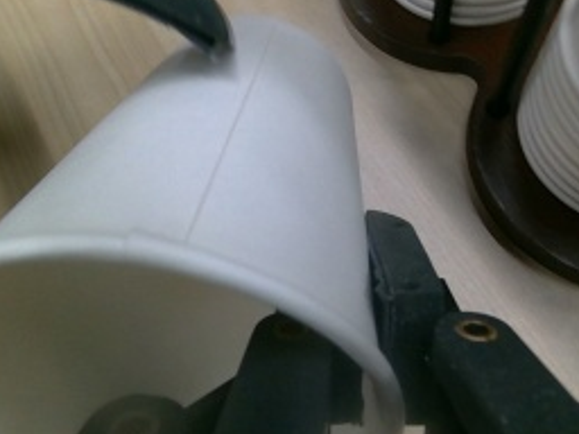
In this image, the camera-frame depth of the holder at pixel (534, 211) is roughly 6.1 in.
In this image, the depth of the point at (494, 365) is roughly 2.2 in.
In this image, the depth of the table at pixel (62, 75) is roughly 8.7 in.
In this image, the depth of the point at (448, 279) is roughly 6.4 in.
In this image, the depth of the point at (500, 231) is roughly 6.5 in.
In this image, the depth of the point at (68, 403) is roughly 3.5 in.
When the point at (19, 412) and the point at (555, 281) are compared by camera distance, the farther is the point at (555, 281).
